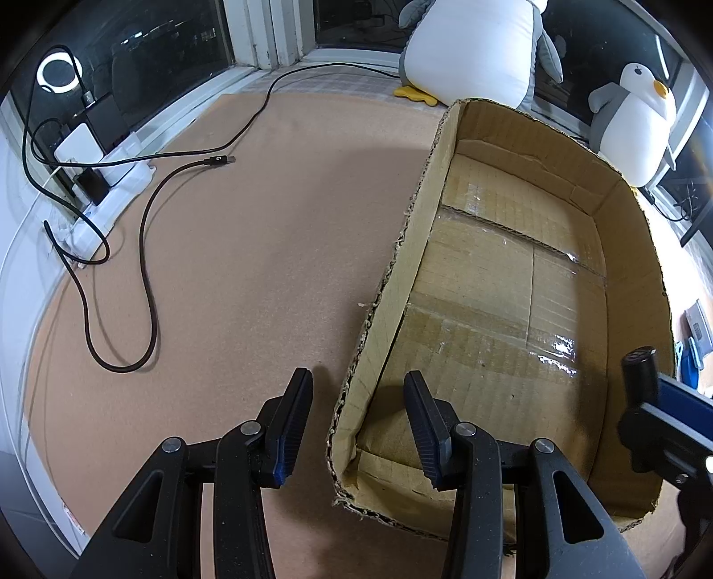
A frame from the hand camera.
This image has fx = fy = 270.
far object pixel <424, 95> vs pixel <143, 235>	pixel <424, 95>
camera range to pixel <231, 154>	0.22 m
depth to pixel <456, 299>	0.15 m
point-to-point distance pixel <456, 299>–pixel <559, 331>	0.08 m
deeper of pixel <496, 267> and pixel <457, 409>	pixel <496, 267>
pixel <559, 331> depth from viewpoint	0.14 m
